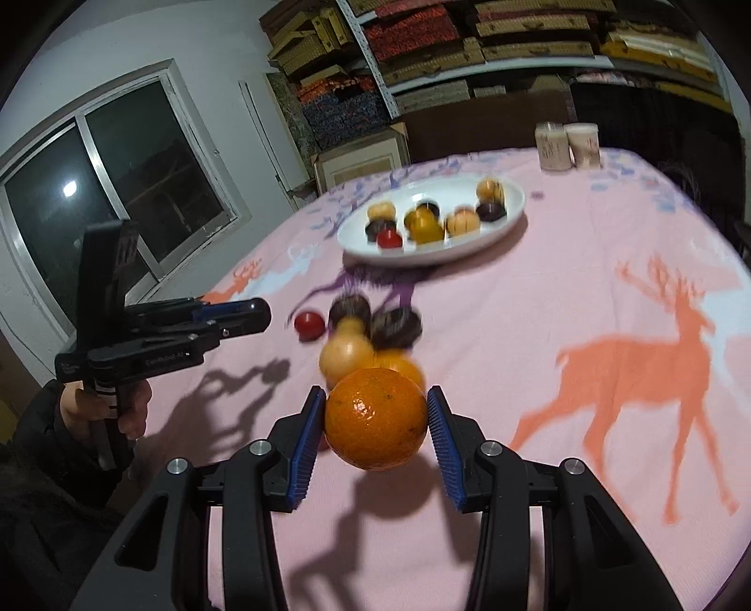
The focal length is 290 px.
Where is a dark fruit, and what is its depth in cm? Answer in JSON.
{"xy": [309, 323], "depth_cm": 27.8}
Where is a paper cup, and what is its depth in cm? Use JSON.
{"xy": [582, 134], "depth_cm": 33.6}
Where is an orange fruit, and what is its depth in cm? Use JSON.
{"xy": [376, 410], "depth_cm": 10.2}
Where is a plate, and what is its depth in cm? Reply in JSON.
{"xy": [449, 191], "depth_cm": 42.9}
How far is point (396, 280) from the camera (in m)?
0.313
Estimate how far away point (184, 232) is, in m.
1.218
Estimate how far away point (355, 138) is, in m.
1.504
